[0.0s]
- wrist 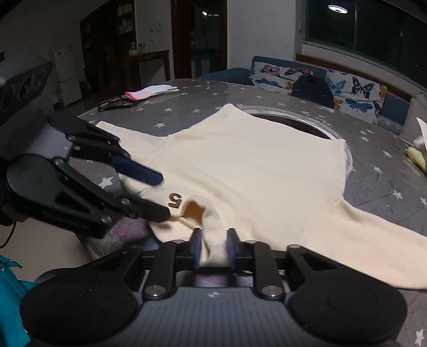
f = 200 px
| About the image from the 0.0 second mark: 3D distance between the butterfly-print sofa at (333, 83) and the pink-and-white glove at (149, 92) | 164.9 cm |
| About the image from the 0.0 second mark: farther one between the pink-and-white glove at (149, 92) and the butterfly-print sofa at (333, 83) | The butterfly-print sofa |
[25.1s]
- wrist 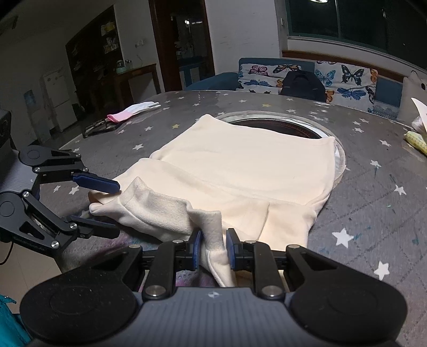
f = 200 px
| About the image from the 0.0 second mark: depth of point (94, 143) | 16.5 cm |
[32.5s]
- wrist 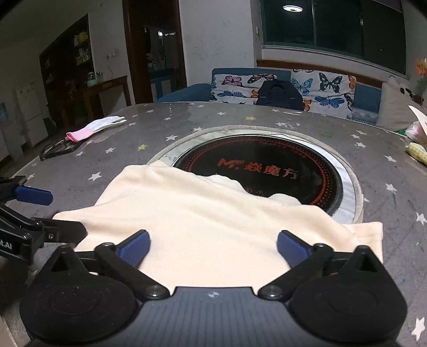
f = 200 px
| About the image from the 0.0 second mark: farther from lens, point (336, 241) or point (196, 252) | Point (336, 241) |
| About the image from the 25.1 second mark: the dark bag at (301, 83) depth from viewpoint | 131.9 cm |
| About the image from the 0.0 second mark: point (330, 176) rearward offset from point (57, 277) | 20.6 cm |
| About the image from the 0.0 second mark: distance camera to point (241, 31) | 172.8 cm |
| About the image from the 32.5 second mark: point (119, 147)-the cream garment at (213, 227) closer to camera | The cream garment at (213, 227) |
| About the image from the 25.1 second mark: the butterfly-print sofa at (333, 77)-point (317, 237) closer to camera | Point (317, 237) |
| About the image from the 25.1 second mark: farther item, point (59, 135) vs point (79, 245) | Point (59, 135) |
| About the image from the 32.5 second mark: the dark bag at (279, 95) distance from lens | 135.9 cm |
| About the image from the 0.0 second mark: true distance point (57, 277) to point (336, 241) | 22.1 cm |
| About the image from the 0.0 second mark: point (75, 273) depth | 5.6 cm |
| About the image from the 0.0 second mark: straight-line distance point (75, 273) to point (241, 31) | 245.7 cm |
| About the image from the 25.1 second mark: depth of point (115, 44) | 252.0 cm |
